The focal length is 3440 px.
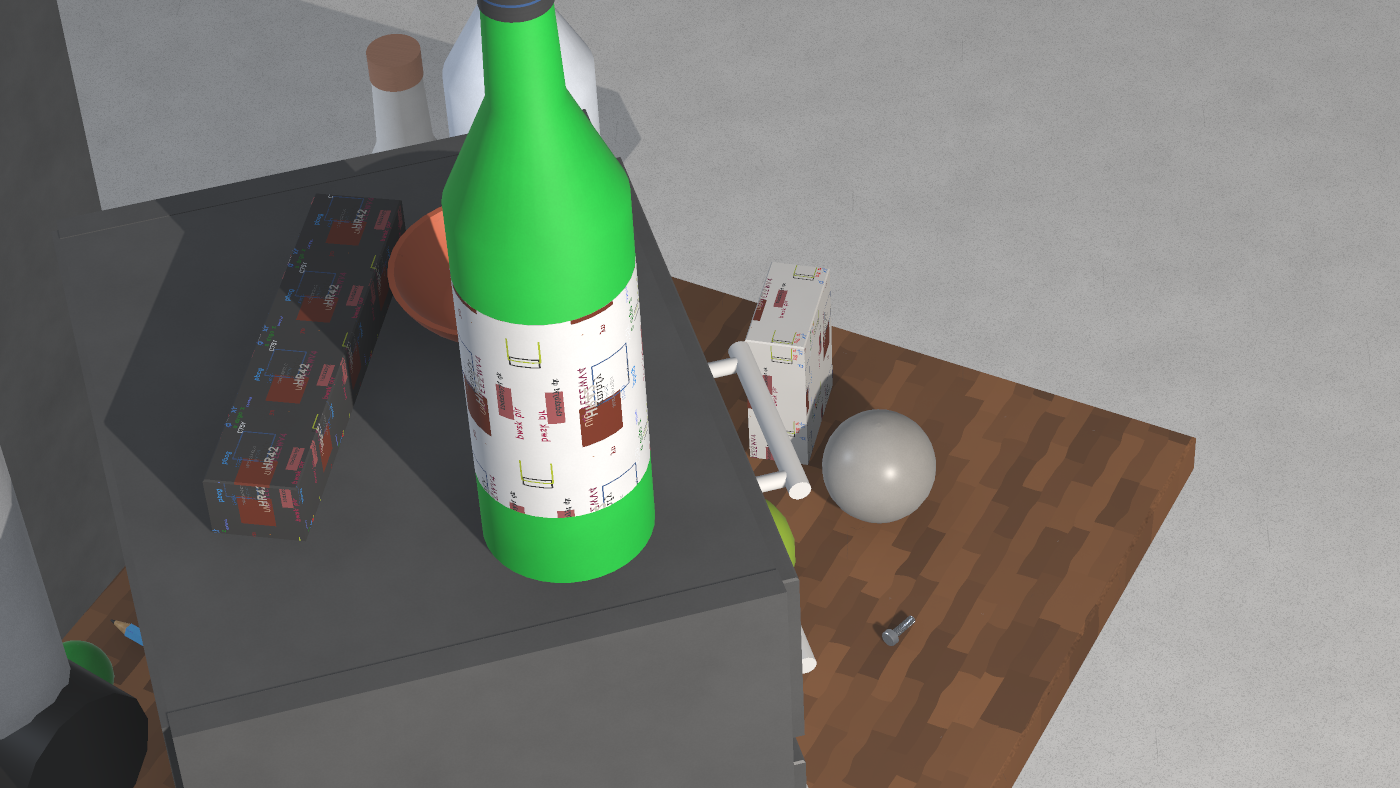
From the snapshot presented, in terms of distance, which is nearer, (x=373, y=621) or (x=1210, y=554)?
(x=373, y=621)

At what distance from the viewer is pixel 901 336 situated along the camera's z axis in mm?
3238

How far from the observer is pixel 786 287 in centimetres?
203.9

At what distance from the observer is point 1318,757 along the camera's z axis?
2842 mm

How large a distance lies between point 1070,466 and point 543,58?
2.651 ft

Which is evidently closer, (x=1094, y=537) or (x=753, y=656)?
(x=753, y=656)

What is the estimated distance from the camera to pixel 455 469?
5.032 feet

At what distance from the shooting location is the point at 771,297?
2033mm

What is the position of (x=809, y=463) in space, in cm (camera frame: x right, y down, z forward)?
(6.6, 4.2, 206.7)

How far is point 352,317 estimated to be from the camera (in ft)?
5.12

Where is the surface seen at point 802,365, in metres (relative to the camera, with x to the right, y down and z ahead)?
(0.060, -0.017, 2.009)

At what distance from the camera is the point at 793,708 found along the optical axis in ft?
5.10

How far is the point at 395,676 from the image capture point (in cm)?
144.4

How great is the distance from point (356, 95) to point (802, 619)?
1.68m

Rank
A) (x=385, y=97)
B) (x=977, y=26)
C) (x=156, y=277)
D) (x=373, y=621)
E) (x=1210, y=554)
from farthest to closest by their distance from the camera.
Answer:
(x=977, y=26) > (x=1210, y=554) > (x=385, y=97) > (x=156, y=277) > (x=373, y=621)

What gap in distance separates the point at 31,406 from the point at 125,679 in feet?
1.73

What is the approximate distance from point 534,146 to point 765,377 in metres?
0.70
